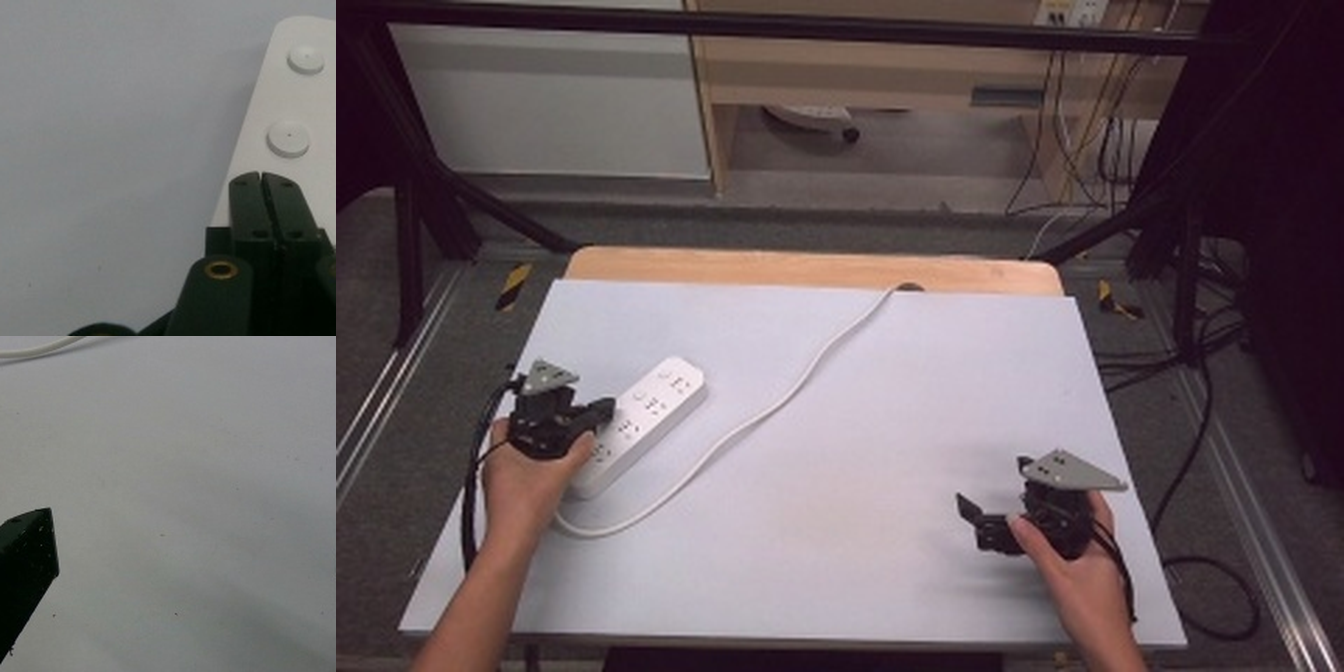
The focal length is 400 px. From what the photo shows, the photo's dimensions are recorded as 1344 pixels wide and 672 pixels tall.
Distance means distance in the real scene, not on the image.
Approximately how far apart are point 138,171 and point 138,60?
6.7 centimetres

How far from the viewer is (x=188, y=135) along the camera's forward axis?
17.2cm

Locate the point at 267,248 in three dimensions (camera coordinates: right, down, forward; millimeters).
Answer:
(20, 16, 75)

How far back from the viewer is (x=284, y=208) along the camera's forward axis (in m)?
0.085

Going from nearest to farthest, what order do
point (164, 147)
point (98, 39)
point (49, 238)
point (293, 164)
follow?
point (293, 164) < point (49, 238) < point (164, 147) < point (98, 39)

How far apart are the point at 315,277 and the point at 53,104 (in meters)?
0.149

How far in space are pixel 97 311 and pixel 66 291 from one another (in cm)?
1.3

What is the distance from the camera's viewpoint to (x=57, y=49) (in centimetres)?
20.8

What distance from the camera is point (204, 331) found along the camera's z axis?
5.6 cm

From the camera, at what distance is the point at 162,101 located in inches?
7.27

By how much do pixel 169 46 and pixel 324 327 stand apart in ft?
0.557

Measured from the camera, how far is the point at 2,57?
0.678ft

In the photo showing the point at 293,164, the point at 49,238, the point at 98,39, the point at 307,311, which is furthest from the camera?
the point at 98,39

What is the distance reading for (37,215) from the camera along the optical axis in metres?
0.154

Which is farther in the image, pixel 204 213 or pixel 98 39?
pixel 98 39

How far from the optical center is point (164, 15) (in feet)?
0.728

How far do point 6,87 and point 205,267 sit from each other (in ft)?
0.515

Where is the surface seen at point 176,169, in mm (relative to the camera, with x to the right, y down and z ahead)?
(4, 1, 162)

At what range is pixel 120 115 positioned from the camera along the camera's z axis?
7.10 inches

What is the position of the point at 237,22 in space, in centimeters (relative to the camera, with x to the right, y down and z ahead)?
(3.8, -8.0, 21.6)

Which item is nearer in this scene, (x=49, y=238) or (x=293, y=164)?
(x=293, y=164)

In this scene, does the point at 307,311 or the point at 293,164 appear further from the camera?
the point at 293,164

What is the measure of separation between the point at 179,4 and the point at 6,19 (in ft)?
0.303
